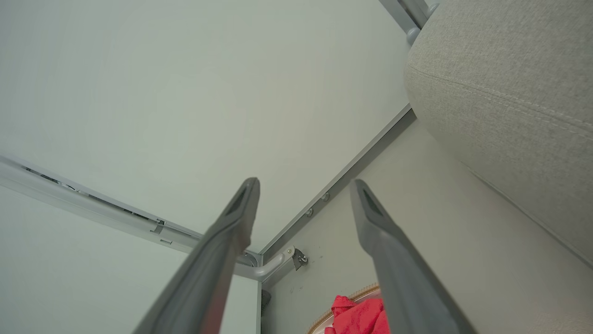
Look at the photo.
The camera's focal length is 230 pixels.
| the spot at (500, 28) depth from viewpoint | 213 mm |
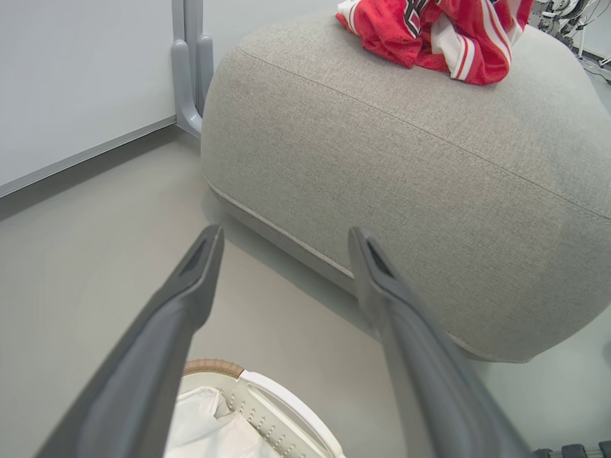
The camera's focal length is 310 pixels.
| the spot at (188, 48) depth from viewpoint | 606 mm |
